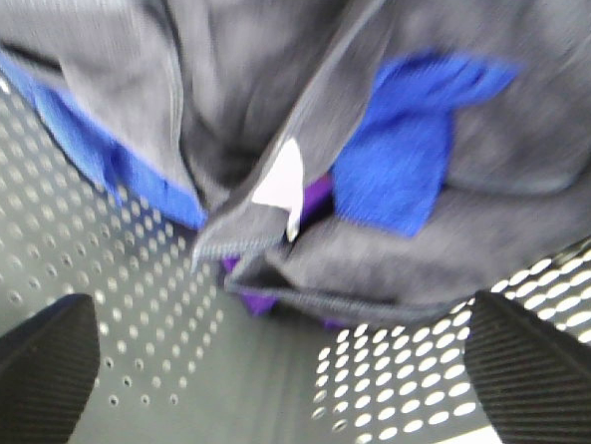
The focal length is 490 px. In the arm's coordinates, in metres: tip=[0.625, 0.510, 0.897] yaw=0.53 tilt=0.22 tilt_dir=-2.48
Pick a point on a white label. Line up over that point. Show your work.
White label: at (282, 176)
Where the gripper would land: (330, 182)
Offset right in the picture: about -0.012 m
Offset up in the picture: about 0.019 m
Picture right, in the arm's axes = (cos(yaw), sin(yaw)) = (cos(0.53), sin(0.53)) = (0.863, 0.506)
Picture up, in the arm's axes = (-sin(yaw), cos(yaw)) = (-0.506, 0.863)
Move = offset right * picture right + offset up * picture up = -0.012 * (0.863, 0.506) + 0.019 * (-0.506, 0.863) = (-0.020, 0.010) m
Target = tip + move = (0.625, 0.510) + (-0.020, 0.010) = (0.605, 0.520) m
Length of the move = sqrt((-0.020)^2 + 0.010^2) = 0.022 m
Lined up before moving (within 0.02 m)? 0.022 >= 0.02, so no
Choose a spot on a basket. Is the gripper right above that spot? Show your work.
Basket: at (45, 210)
Where the gripper would land: (330, 182)
Offset right in the picture: about -0.115 m
Offset up in the picture: about -0.010 m
Picture right, in the arm's axes = (cos(yaw), sin(yaw)) = (cos(0.53), sin(0.53)) = (0.863, 0.506)
Picture up, in the arm's axes = (-sin(yaw), cos(yaw)) = (-0.506, 0.863)
Move = offset right * picture right + offset up * picture up = -0.115 * (0.863, 0.506) + (-0.010) * (-0.506, 0.863) = (-0.094, -0.067) m
Target = tip + move = (0.625, 0.510) + (-0.094, -0.067) = (0.531, 0.443) m
Length of the move = sqrt((-0.094)^2 + (-0.067)^2) = 0.115 m
Lined up (within 0.02 m)? 0.115 >= 0.02, so no
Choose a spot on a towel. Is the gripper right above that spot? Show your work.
Towel: at (253, 60)
Where the gripper would land: (330, 182)
Offset right in the picture: about -0.034 m
Offset up in the picture: about 0.051 m
Picture right, in the arm's axes = (cos(yaw), sin(yaw)) = (cos(0.53), sin(0.53)) = (0.863, 0.506)
Picture up, in the arm's axes = (-sin(yaw), cos(yaw)) = (-0.506, 0.863)
Move = offset right * picture right + offset up * picture up = -0.034 * (0.863, 0.506) + 0.051 * (-0.506, 0.863) = (-0.055, 0.027) m
Target = tip + move = (0.625, 0.510) + (-0.055, 0.027) = (0.570, 0.537) m
Length of the move = sqrt((-0.055)^2 + 0.027^2) = 0.061 m
Lined up (within 0.02 m)? 0.061 >= 0.02, so no
